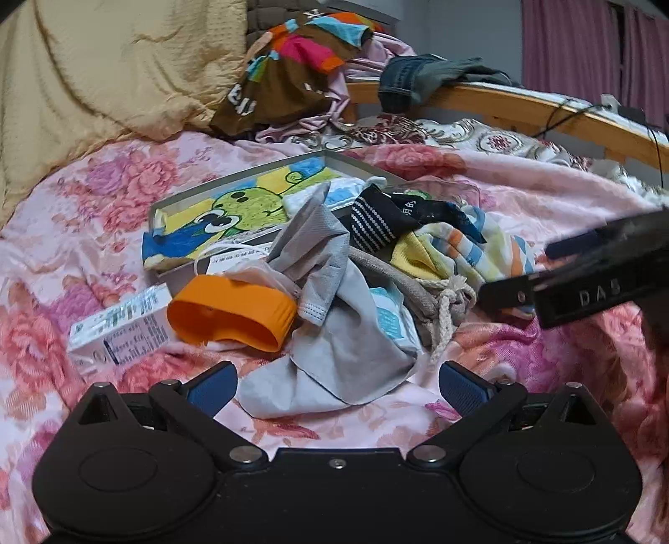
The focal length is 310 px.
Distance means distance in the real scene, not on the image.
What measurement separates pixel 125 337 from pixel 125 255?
24.2cm

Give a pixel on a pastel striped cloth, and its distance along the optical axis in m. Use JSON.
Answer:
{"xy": [464, 251], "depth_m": 0.246}

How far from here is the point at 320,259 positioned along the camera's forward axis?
19.4 centimetres

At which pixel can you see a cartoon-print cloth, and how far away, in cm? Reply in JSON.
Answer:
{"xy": [234, 214], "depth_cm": 46.4}

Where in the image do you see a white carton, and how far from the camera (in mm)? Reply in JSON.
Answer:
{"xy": [121, 327], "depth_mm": 213}

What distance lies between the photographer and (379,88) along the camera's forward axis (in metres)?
0.556

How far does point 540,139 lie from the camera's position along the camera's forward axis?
1.507 ft

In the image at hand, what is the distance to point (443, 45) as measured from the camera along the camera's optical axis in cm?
214.5

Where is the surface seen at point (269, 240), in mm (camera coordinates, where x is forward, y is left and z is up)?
(338, 77, 54)

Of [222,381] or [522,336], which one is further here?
[522,336]

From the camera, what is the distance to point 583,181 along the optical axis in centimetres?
33.5

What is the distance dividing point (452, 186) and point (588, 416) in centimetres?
33.8

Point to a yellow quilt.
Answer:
[105,63]

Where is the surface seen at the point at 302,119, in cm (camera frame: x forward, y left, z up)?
(66.2, 8.6, 40.5)

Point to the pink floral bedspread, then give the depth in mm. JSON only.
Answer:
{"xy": [105, 188], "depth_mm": 530}

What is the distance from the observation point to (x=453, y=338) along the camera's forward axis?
0.228 meters

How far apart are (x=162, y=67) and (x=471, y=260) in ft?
3.600

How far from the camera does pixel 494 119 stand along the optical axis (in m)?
0.511

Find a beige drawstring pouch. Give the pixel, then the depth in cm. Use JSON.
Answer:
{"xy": [422, 293], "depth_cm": 22.5}

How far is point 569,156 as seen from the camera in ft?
1.339

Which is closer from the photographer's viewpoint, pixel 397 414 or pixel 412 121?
pixel 397 414

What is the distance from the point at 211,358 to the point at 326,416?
9.2 centimetres
